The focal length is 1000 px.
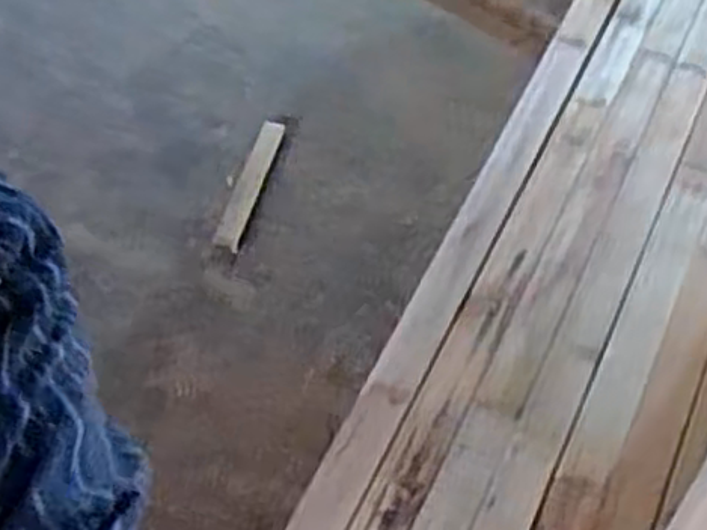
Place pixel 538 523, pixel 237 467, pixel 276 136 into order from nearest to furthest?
pixel 538 523
pixel 237 467
pixel 276 136

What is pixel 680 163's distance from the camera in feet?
3.259

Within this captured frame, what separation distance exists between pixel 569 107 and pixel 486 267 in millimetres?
232

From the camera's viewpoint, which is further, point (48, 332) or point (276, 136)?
point (276, 136)

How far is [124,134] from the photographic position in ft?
5.836

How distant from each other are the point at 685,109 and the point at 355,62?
921 millimetres

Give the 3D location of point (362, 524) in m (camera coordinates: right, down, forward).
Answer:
(0.007, 0.197, 0.760)

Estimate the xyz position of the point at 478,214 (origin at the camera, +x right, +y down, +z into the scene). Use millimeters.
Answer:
(115, -46, 928)

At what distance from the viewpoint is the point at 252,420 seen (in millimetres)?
1514

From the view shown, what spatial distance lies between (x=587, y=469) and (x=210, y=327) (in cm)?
88.3

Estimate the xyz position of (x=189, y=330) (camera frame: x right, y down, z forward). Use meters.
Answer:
(-0.259, 0.103, 1.570)

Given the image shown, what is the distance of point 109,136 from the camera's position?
177.5 centimetres

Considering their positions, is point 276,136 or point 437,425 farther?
point 276,136

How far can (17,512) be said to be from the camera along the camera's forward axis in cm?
39.0

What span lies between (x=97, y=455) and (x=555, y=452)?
473 millimetres

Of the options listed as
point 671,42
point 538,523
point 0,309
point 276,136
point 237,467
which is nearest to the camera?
point 0,309

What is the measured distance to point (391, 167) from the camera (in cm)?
175.9

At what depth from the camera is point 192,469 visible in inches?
56.88

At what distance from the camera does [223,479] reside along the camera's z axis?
4.751 feet

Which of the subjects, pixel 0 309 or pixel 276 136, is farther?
pixel 276 136

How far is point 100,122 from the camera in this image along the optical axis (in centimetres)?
178.7

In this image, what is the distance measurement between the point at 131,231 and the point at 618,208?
0.938 m

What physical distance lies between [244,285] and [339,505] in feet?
2.826
